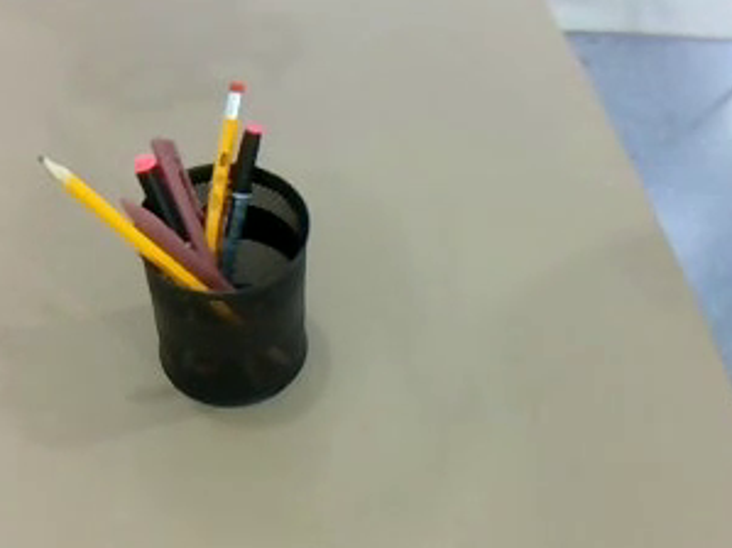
> Which one is less deep in the scene, pixel <691, 145> or pixel <211, 395>? Use a full sentence.
Of pixel <691, 145> and pixel <211, 395>, the one in front from the camera's view is pixel <211, 395>.
> 90 centimetres: is pixel <295, 444> farther than that from the camera? Reply YES or NO.
NO
> Between pixel <42, 404> and pixel <451, 258>, which is nearer the lens? Use a full sentence.
In this photo, of pixel <451, 258> and pixel <42, 404>, the one closer to the camera is pixel <42, 404>.
> How far away from the viewer does pixel <625, 387> sit? Tell me briefly.
The camera sees pixel <625, 387> at a depth of 48.9 centimetres.
> Distance of pixel <451, 258> relative to pixel <625, 387>? Use a full sentence.
The real-world distance between pixel <625, 387> and pixel <451, 258> is approximately 13.0 centimetres.
> What depth would a depth sensor at the camera report for pixel <199, 500>? Tell me briefly.
The distance between the lens and pixel <199, 500> is 42.8 centimetres.
